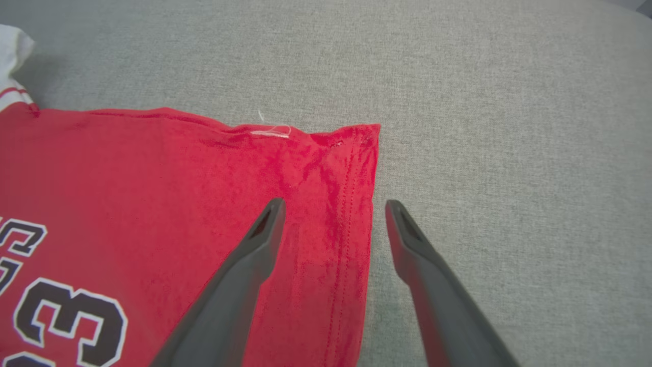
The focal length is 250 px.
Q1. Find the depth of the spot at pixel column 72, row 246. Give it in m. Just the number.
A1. 0.160

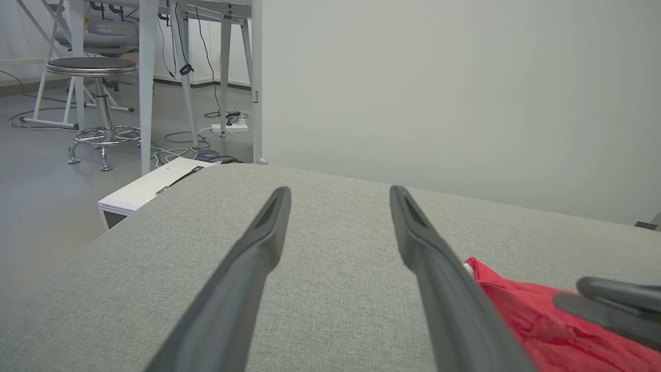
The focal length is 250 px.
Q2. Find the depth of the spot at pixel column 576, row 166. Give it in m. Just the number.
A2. 0.642

